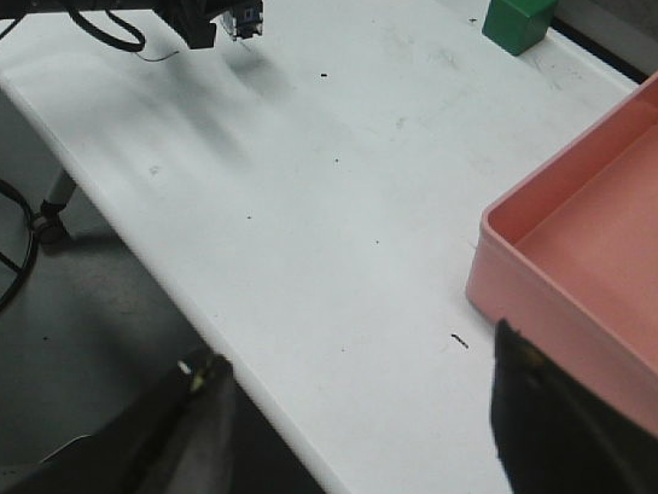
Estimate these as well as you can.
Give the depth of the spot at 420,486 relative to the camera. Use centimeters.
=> 38.8
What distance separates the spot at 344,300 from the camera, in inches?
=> 17.9
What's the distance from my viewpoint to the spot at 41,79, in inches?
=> 21.9
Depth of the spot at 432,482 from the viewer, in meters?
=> 0.390
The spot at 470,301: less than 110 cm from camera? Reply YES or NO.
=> YES
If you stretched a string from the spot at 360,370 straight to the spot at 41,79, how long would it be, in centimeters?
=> 39.8
